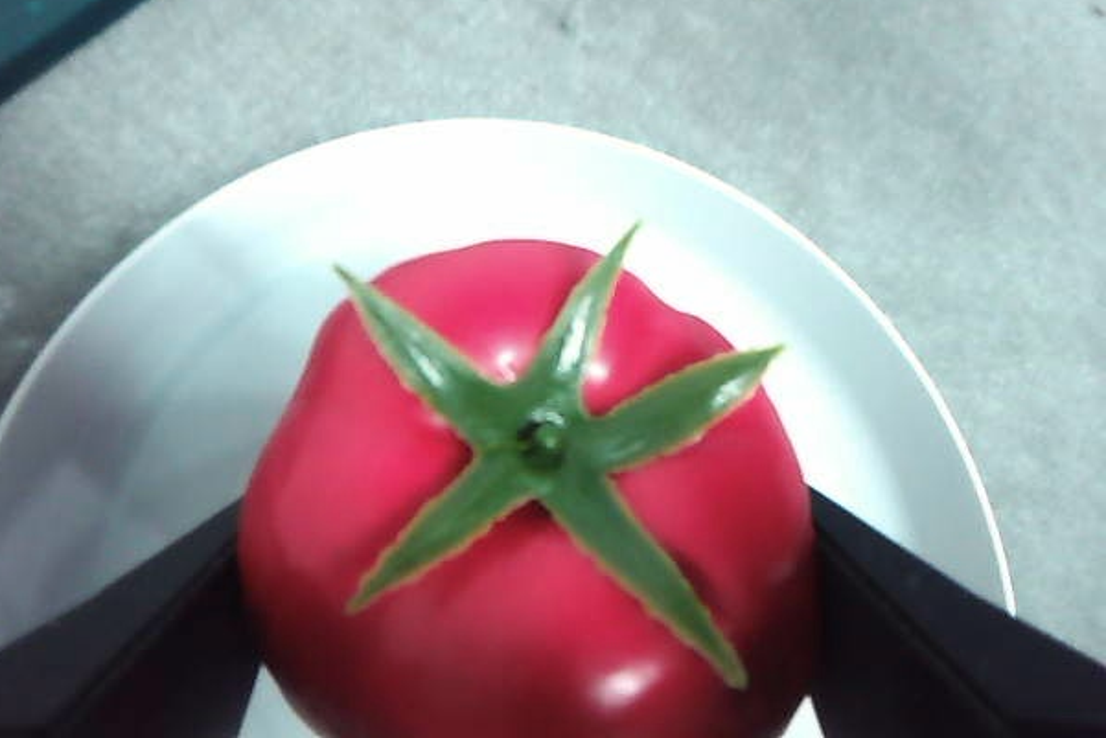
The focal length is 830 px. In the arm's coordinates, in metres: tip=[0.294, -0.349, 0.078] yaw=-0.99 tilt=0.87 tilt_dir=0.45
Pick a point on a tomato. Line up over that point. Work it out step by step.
Tomato: pixel (514, 637)
Spot straight below the gripper: (537, 498)
Offset right in the picture ≈ -0.006 m
Offset up in the picture ≈ -0.022 m
Picture right, in the arm's axes = (cos(yaw), sin(yaw)) = (cos(-0.99), sin(-0.99)) = (0.549, -0.836)
Picture up, in the arm's axes = (-sin(yaw), cos(yaw)) = (0.836, 0.549)
Move = offset right × picture right + offset up × picture up = -0.006 × (0.549, -0.836) + (-0.022) × (0.836, 0.549) = (-0.022, -0.007) m
New position = tip + move = (0.294, -0.349) + (-0.022, -0.007) = (0.272, -0.356) m
Distance to move = √((-0.022)² + (-0.007)²) = 0.023 m
Lined up before the move (within 0.02 m)? 0.023 ≥ 0.02, so no
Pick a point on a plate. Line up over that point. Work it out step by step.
Plate: pixel (135, 426)
Spot straight below the gripper: (537, 498)
Offset right in the picture ≈ -0.068 m
Offset up in the picture ≈ 0.020 m
Picture right, in the arm's axes = (cos(yaw), sin(yaw)) = (cos(-0.99), sin(-0.99)) = (0.549, -0.836)
Picture up, in the arm's axes = (-sin(yaw), cos(yaw)) = (0.836, 0.549)
Move = offset right × picture right + offset up × picture up = -0.068 × (0.549, -0.836) + 0.020 × (0.836, 0.549) = (-0.021, 0.068) m
New position = tip + move = (0.294, -0.349) + (-0.021, 0.068) = (0.273, -0.281) m
Distance to move = √((-0.021)² + 0.068²) = 0.071 m
Lined up before the move (within 0.02 m)? 0.071 ≥ 0.02, so no
